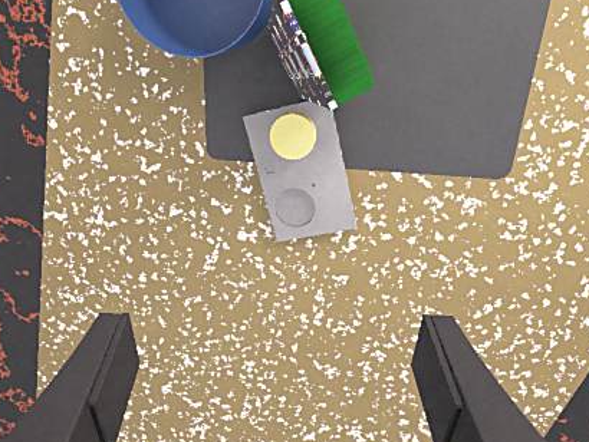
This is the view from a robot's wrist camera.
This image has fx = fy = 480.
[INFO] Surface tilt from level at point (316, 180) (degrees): 1
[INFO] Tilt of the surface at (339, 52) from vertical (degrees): 90
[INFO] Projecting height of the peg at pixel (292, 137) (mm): 15
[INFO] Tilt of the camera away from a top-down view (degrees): 23
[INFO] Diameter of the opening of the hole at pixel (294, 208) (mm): 48
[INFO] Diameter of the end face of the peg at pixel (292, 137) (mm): 48
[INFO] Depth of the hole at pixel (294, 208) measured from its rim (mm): 6
